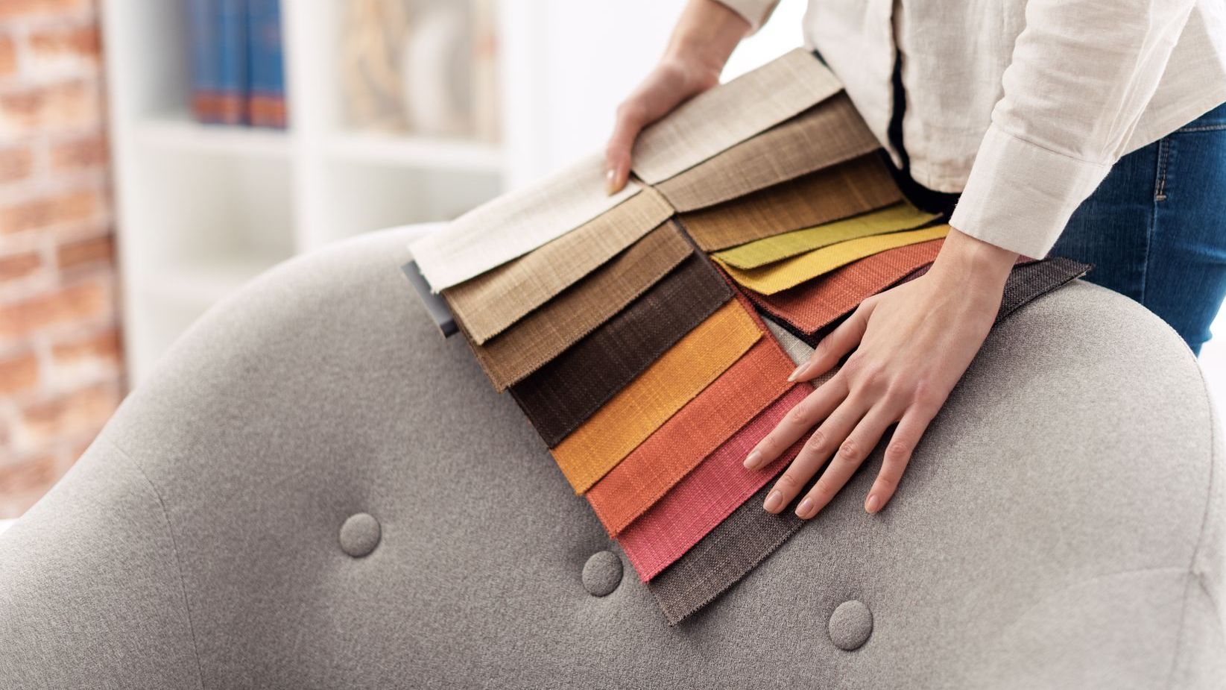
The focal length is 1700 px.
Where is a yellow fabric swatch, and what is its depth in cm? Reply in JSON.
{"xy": [825, 259], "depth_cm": 98.1}
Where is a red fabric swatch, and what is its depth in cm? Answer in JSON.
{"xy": [707, 494], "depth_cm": 96.1}
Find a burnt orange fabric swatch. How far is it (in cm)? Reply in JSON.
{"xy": [692, 435], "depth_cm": 97.3}
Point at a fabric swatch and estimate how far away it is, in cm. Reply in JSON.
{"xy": [551, 266], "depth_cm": 101.7}
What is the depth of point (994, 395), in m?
0.903
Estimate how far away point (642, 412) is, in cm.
98.5
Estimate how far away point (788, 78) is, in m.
1.087
